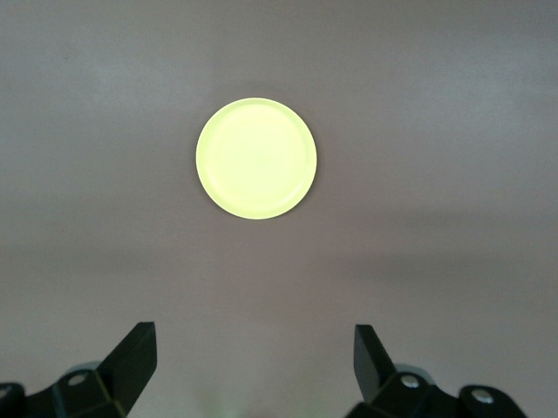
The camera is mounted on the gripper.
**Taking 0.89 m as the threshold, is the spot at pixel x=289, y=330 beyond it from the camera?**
No.

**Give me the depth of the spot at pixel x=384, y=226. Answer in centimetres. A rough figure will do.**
55 cm.

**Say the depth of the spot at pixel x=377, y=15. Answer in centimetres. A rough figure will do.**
48 cm.

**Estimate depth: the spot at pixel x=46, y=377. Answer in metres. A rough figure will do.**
0.62 m.

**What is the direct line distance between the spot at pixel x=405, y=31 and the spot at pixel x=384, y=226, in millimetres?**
294 mm.

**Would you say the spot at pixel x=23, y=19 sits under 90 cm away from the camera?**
Yes.

